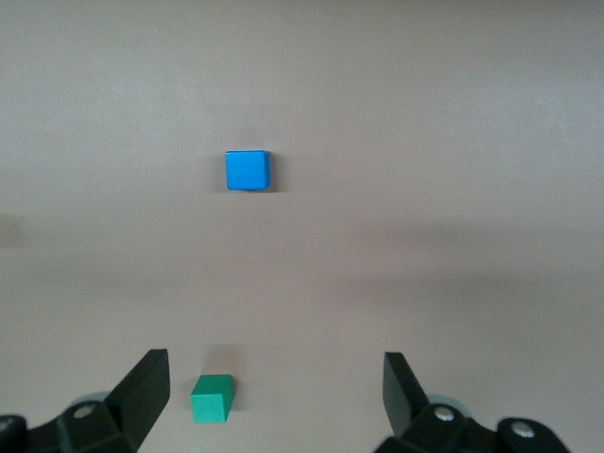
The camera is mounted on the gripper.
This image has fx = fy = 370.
- the blue cube left-right offset relative to the gripper (mm; use signs: + is right): -58
- camera-to-blue cube distance (mm): 465
